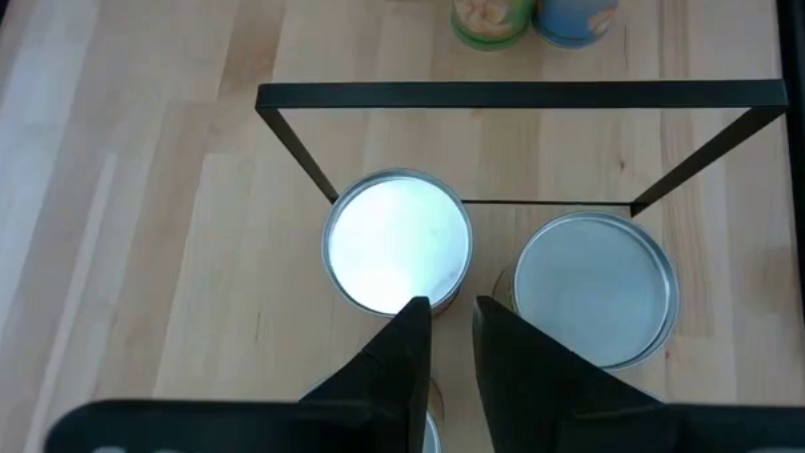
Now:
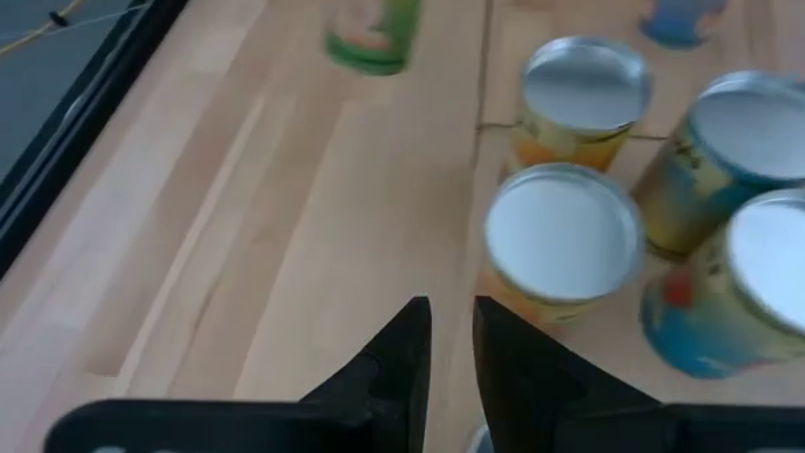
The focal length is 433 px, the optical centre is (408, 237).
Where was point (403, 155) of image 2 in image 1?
[273, 217]
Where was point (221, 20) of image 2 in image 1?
[49, 44]
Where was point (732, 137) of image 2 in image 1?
[556, 308]
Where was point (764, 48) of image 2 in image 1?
[675, 35]
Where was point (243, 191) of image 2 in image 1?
[107, 278]
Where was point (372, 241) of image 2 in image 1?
[249, 328]
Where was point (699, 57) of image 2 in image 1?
[602, 54]
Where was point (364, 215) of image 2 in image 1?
[238, 297]
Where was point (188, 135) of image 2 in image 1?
[36, 211]
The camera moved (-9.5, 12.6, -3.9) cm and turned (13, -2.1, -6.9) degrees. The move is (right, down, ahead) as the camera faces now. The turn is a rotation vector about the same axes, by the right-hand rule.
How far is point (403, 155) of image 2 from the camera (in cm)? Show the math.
Match in image 1: (273, 217)
Lens distortion: small
With the camera's turn undone = (273, 217) rotated by (-13, 2.1, 6.9) degrees = (286, 300)
Shift in y = 300 - 155 = 145 px
Pixels from centre = 300 - 237 = 63 px
Depth = (focal length * move down - pixels from centre * move ahead) / shift = (433 * 12.6 - 63 * (-3.9)) / 145 = (5455.8 - (-245.7)) / 145 = 5701.5 / 145 = 39.3 cm
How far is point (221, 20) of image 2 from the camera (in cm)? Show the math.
Match in image 1: (49, 44)
Lens distortion: small
With the camera's turn undone = (49, 44) rotated by (-13, 2.1, 6.9) degrees = (118, 120)
Shift in x = 118 - 221 = -103 px
Pixels from centre = 118 - 408 = -290 px
Depth = (focal length * move right - pixels from centre * move ahead) / shift = (433 * (-9.5) - (-290) * (-3.9)) / (-103) = (-4113.5 - 1131) / (-103) = -5244.5 / (-103) = 50.9 cm
